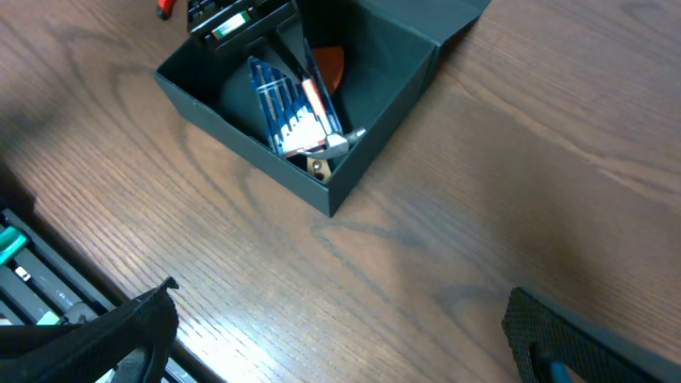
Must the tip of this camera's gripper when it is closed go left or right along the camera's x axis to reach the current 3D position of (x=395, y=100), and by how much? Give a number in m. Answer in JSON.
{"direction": "right", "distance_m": 0.051}

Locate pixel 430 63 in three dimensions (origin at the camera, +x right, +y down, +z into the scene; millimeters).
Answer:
(92, -125, 340)

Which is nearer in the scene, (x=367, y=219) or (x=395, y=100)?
(x=395, y=100)

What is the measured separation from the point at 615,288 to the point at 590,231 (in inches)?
2.21

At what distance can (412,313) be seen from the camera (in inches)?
12.29

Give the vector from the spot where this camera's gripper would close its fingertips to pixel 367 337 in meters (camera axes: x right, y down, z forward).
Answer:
(0.027, 0.096, 0.210)

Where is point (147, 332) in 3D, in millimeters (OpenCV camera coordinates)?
(-45, 34, 82)

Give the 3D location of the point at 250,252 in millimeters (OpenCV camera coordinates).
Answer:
(-83, 60, 331)

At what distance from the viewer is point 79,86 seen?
0.397m

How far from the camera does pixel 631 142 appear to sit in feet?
1.240

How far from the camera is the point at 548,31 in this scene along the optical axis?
0.436 meters

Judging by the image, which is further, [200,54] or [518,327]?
[200,54]

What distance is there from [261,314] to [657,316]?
0.360 meters

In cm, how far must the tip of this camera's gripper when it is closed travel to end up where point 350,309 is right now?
23.1

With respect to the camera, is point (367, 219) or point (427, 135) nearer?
point (367, 219)

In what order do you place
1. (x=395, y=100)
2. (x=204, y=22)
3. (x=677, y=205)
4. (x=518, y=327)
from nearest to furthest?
(x=518, y=327) < (x=204, y=22) < (x=395, y=100) < (x=677, y=205)

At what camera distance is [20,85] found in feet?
1.301

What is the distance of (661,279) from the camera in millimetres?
324

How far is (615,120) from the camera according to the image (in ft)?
1.272

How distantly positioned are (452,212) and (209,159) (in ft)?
0.849

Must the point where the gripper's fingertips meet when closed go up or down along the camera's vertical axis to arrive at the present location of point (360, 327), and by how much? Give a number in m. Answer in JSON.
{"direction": "down", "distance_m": 0.088}

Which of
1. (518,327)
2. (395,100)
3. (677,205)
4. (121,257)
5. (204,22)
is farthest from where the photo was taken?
(677,205)

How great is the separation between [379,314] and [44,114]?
0.422 metres

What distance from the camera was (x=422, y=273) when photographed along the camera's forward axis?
12.79 inches

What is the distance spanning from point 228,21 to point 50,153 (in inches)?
10.74

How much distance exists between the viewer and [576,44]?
429 millimetres

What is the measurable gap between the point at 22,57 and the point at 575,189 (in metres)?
0.646
